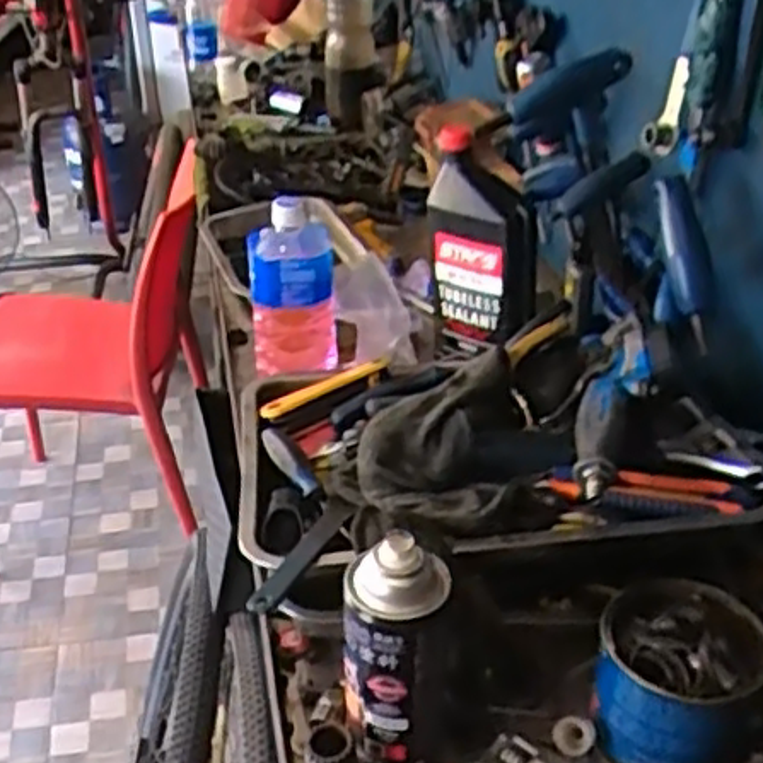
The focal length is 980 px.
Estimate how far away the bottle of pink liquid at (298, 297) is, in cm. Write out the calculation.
Endpoints: (286, 196), (298, 373)
Real size ≈ 17.6 cm
Apparent size = √((298 - 286)² + (373 - 196)²) = 177 px
Depth = focal length · real size / apparent size = 980 · 17.6 / 177 = 97.4 cm
